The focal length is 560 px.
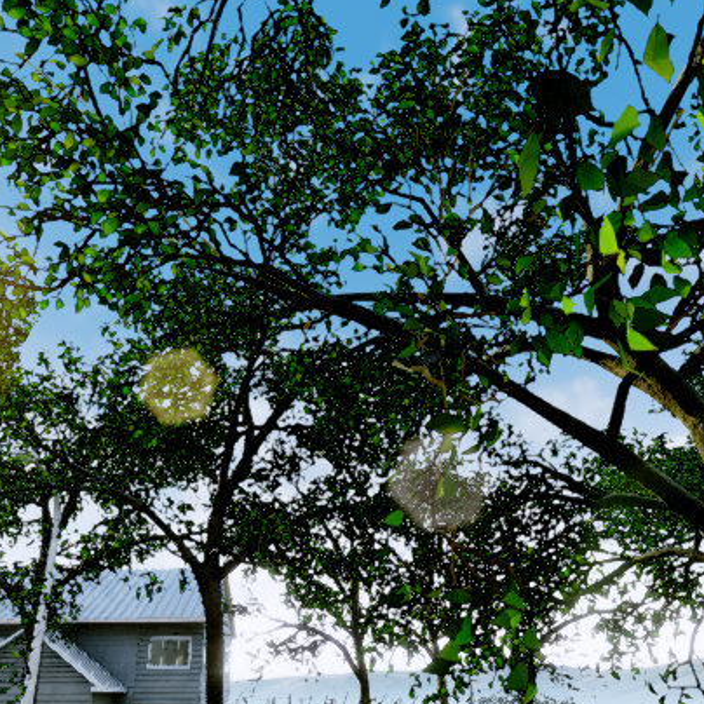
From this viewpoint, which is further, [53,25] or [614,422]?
[614,422]

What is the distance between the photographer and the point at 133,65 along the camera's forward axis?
3617 mm

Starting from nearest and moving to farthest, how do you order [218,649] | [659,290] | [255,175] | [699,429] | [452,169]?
[659,290] → [699,429] → [452,169] → [255,175] → [218,649]

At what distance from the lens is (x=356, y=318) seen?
4.45m

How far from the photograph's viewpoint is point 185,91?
8.99m

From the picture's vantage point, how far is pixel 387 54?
5909mm

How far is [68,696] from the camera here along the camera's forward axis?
64.5ft

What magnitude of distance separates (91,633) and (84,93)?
2667 centimetres

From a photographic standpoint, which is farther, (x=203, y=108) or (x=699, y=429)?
(x=203, y=108)

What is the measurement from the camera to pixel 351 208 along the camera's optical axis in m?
12.0

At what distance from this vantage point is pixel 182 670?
23.1 m

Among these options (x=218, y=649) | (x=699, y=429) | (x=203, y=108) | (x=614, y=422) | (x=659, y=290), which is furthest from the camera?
(x=218, y=649)

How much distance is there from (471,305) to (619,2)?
330cm

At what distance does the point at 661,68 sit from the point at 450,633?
1.57 meters

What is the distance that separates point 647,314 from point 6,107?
275 centimetres

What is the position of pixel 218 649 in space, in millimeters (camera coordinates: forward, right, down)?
(12819, -3364, 7470)

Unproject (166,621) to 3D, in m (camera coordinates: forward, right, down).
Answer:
(23.61, -8.65, 12.51)

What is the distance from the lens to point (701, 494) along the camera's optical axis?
9.33 metres

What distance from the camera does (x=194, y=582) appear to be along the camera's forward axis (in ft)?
91.5

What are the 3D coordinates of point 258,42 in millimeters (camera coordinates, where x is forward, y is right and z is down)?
(8285, -1367, -4201)

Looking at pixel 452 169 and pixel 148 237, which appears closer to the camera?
pixel 148 237

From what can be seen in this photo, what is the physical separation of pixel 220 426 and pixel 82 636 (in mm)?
15098

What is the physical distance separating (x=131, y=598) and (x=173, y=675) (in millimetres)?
4650
